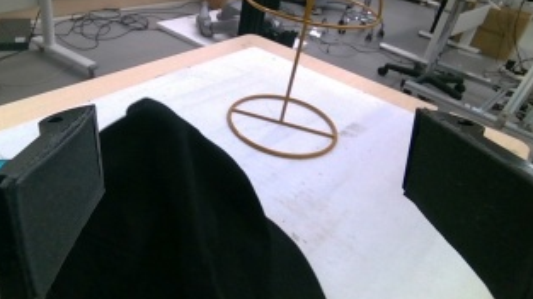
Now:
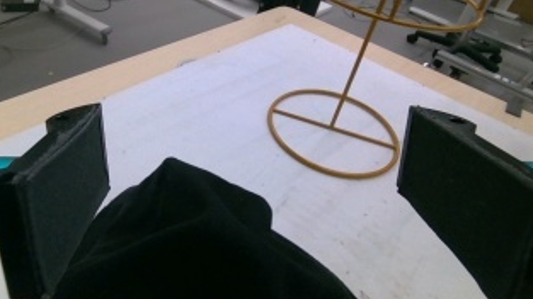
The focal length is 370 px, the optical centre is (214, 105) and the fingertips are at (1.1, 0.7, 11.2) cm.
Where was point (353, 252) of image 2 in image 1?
[290, 208]
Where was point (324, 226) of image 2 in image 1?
[267, 190]
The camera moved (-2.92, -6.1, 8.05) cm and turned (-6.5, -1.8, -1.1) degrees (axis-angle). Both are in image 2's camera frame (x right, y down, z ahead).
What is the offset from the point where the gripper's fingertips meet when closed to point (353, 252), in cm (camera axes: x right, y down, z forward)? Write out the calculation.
In image 1: (290, 208)
Lens distortion: small
Without the rotation = (290, 208) rotated by (6.5, 1.8, 1.1) degrees = (299, 166)
Disparity in y = 166 - 252 = -86 px
Pixels from centre = 166 - 105 = 61 px
Depth = (focal length · move down - pixels from centre · move ahead) / disparity = (370 · (-6.1) - 61 · 8.05) / (-86) = (-2257 - 491.05) / (-86) = -2748.05 / (-86) = 32.0 cm
Right of the camera = (x - centre x) · depth / focal length = (353 - 214) · 32.0 / 370 = 12.0 cm
Down from the camera = (y - centre y) · depth / focal length = (252 - 105) · 32.0 / 370 = 12.7 cm
Offset = (right, down, depth) - fingertips = (12.0, 12.7, 32.0) - (1.1, 0.7, 11.2) = (10.9, 12.0, 20.8) cm
Between the fingers? no
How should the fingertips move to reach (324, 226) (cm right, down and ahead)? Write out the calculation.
In image 1: (267, 190)
Lens distortion: small
Without the rotation = (267, 190) rotated by (6.5, 1.8, 1.1) degrees = (277, 148)
Disparity in y = 148 - 226 = -78 px
Pixels from centre = 148 - 105 = 43 px
Depth = (focal length · move down - pixels from centre · move ahead) / disparity = (370 · (-6.1) - 43 · 8.05) / (-78) = (-2257 - 346.15) / (-78) = -2603.15 / (-78) = 33.4 cm
Right of the camera = (x - centre x) · depth / focal length = (324 - 214) · 33.4 / 370 = 9.9 cm
Down from the camera = (y - centre y) · depth / focal length = (226 - 105) · 33.4 / 370 = 10.9 cm
Offset = (right, down, depth) - fingertips = (9.9, 10.9, 33.4) - (1.1, 0.7, 11.2) = (8.8, 10.2, 22.2) cm
Between the fingers? no
